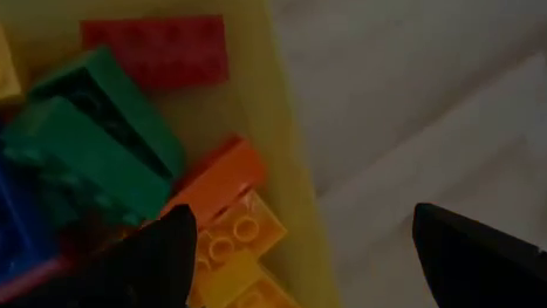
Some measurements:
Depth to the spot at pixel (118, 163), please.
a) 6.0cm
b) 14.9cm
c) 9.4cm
b) 14.9cm
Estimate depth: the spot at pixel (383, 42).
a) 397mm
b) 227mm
b) 227mm
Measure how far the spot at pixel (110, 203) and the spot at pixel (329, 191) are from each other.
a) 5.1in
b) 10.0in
a) 5.1in
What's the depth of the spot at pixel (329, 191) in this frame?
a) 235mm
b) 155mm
a) 235mm
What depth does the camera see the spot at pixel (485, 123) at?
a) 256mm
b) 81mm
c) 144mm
a) 256mm
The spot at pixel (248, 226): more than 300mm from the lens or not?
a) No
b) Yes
a) No
